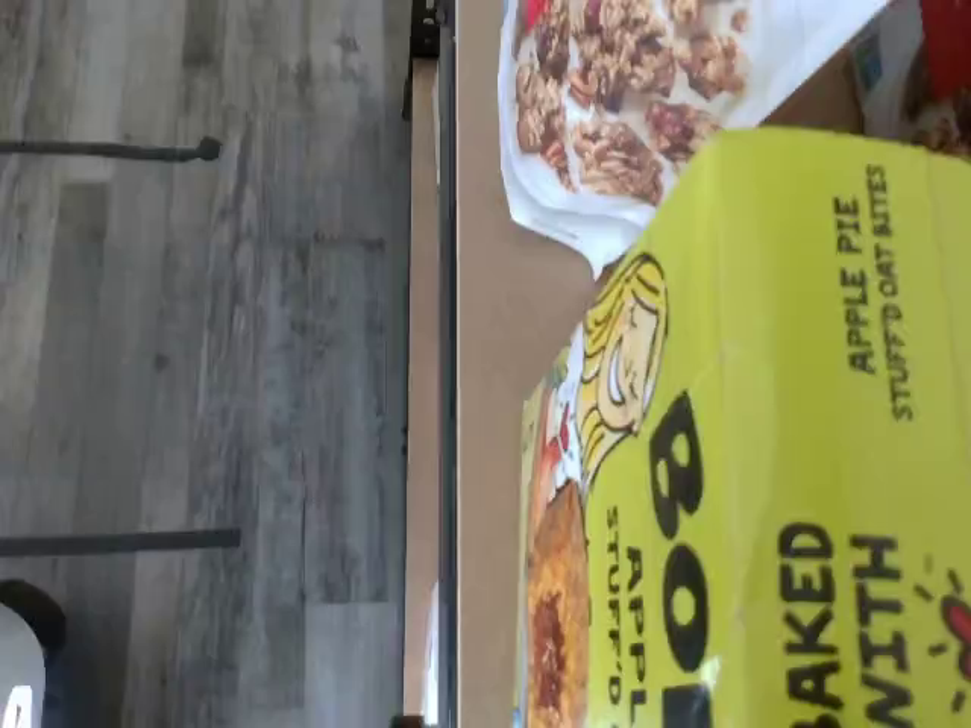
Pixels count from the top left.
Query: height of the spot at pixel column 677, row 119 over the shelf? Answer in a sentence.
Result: It's 3.4 inches up.
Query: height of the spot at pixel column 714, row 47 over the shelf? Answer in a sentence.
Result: It's 4.3 inches up.
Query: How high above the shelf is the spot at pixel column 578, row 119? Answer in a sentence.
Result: It's 2.4 inches up.
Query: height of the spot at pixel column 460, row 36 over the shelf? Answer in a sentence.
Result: Its height is 0.0 inches.
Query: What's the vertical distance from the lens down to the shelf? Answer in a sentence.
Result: It's 10.6 inches up.
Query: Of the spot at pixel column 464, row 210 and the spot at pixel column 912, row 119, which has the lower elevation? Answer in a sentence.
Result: The spot at pixel column 464, row 210 is lower.
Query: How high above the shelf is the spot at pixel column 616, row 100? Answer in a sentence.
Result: Its height is 3.0 inches.
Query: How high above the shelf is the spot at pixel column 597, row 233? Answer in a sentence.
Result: It's 0.8 inches up.
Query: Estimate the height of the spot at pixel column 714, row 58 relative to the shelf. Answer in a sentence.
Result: It's 4.3 inches up.
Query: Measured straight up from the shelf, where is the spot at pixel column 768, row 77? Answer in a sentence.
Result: It's 4.5 inches up.
